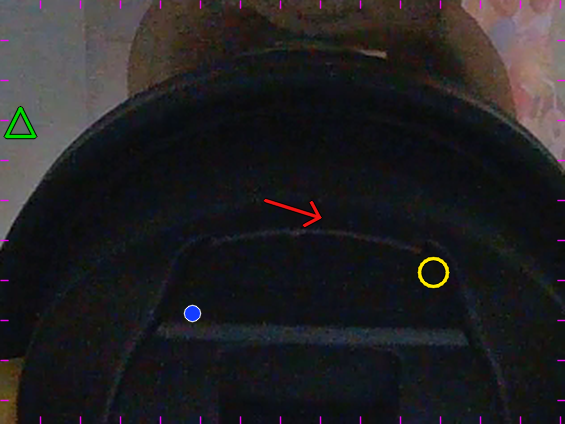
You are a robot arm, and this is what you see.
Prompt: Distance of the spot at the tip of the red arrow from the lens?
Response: I'd say 7.0 cm.

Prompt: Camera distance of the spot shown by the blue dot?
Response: Roughly 7.5 cm.

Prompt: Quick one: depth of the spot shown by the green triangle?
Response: About 22.8 cm.

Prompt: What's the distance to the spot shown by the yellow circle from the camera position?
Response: About 7.2 cm from the camera.

